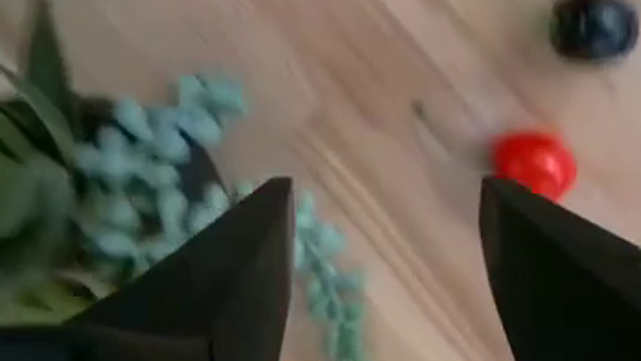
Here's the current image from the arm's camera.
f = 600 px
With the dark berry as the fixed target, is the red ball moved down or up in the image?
Up.
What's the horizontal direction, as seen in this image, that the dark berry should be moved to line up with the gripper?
Left.
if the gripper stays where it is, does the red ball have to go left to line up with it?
Yes.
